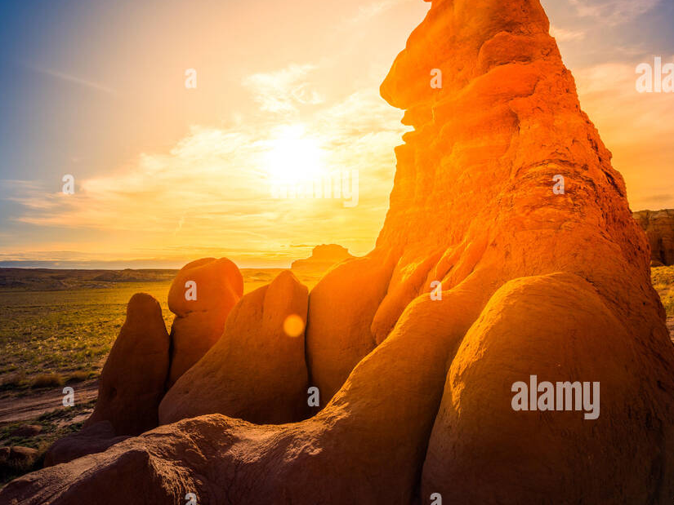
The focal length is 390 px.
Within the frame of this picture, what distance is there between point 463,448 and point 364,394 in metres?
1.17

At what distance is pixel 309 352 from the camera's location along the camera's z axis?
8861mm

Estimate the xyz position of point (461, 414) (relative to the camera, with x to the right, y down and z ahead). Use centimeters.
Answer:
(117, 151, 392)

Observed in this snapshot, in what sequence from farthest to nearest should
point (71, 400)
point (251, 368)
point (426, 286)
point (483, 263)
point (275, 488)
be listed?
point (71, 400), point (251, 368), point (426, 286), point (483, 263), point (275, 488)

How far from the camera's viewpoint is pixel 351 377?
194 inches

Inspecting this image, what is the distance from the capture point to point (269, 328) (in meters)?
8.65

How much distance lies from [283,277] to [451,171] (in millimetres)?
4289

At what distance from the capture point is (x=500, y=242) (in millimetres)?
5700

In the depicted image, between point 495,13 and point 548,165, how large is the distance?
4.02 m

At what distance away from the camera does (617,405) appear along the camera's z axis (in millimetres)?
4085

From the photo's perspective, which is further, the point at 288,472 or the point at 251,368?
the point at 251,368

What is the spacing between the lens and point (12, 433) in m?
11.6

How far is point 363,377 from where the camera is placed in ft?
15.7

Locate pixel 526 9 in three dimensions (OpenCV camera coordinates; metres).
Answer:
(3.84, -4.98, 7.87)

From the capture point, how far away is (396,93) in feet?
34.6

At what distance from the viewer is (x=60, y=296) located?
7479 cm

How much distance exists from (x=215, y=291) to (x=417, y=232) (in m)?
6.28

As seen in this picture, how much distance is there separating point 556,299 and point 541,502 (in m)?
1.86

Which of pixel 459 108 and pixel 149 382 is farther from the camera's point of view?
pixel 149 382

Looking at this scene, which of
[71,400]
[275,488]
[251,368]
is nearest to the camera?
[275,488]

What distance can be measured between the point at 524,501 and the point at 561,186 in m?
4.05

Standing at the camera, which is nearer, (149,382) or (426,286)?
(426,286)

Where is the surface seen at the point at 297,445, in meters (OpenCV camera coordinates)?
(-0.44, 2.06, 4.35)
